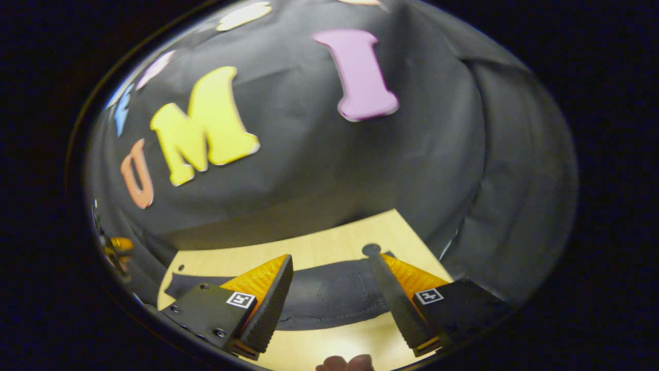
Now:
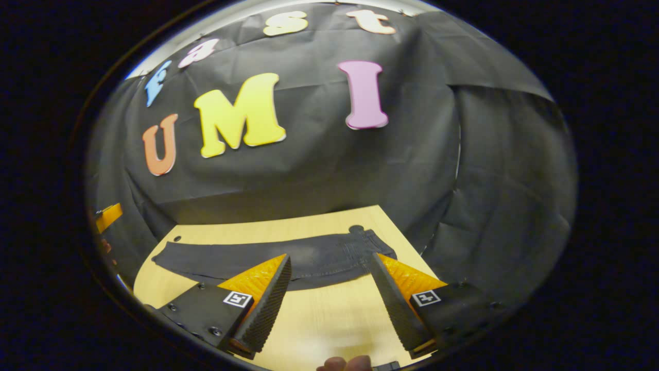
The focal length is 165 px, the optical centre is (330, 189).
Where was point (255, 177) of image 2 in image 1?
[237, 200]
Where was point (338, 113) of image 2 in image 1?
[325, 102]
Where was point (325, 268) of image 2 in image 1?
[337, 308]
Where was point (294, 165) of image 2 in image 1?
[279, 181]
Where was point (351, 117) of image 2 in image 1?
[345, 104]
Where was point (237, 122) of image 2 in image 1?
[197, 138]
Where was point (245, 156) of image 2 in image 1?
[218, 179]
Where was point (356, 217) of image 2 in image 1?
[369, 229]
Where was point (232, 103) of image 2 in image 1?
[187, 114]
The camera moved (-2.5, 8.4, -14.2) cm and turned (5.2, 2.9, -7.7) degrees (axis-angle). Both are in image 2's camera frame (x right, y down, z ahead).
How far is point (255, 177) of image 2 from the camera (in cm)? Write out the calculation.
Same point in image 1: (237, 200)
Lens distortion: too large to triangulate
Estimated depth ≈ 54.2 cm
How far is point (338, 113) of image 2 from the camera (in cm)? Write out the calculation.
Same point in image 1: (325, 102)
Lens distortion: too large to triangulate
Estimated depth ≈ 47.0 cm
